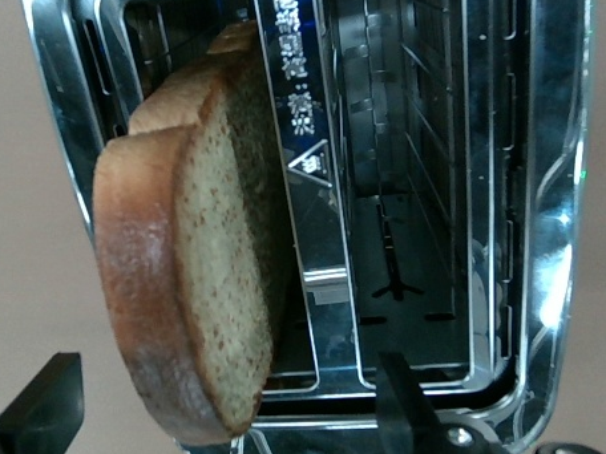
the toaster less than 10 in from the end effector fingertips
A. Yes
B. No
A
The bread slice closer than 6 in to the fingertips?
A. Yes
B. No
A
